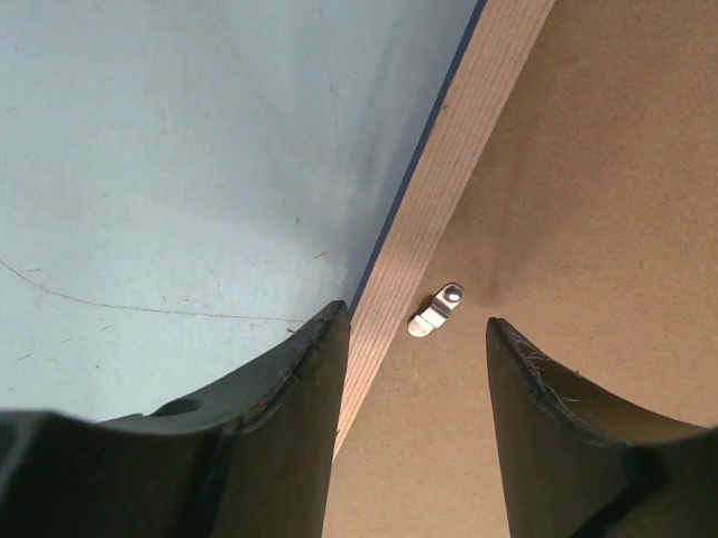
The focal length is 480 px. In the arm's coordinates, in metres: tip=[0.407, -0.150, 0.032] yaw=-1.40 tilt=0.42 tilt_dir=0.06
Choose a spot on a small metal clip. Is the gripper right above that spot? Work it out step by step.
Small metal clip: pixel (431, 318)
Going straight down, the gripper lands at: (415, 302)
Error right in the image ~ 0.006 m
Error up in the image ~ -0.007 m
Image right, in the arm's axes = (cos(yaw), sin(yaw)) = (cos(-1.40), sin(-1.40)) = (0.170, -0.985)
Image up, in the arm's axes = (-sin(yaw), cos(yaw)) = (0.985, 0.170)
Move = error right * image right + error up * image up = 0.006 * (0.170, -0.985) + (-0.007) * (0.985, 0.170) = (-0.006, -0.007) m
New position = tip + move = (0.407, -0.150) + (-0.006, -0.007) = (0.401, -0.157) m
Distance to move = sqrt((-0.006)**2 + (-0.007)**2) = 0.009 m
Lined up (within 0.02 m)? 0.009 < 0.02, so yes
